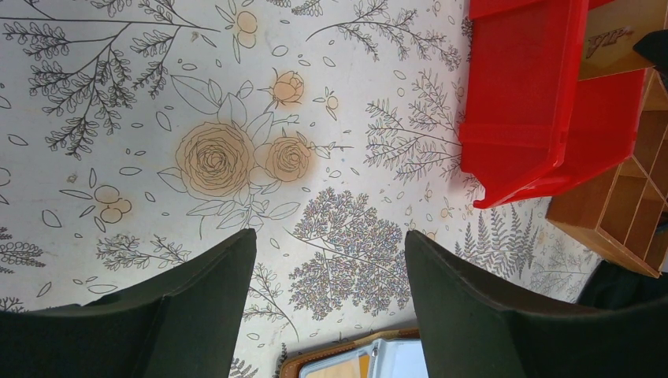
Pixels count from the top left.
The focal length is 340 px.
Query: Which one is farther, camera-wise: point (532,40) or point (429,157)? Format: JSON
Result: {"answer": "point (429,157)"}
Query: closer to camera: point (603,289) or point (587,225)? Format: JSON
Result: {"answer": "point (587,225)"}
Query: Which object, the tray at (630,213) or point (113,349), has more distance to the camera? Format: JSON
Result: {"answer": "tray at (630,213)"}
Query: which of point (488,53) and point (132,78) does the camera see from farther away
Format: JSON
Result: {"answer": "point (488,53)"}
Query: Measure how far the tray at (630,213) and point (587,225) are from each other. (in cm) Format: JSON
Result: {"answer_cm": 9.3}
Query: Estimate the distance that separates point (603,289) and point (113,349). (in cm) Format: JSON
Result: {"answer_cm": 58.6}
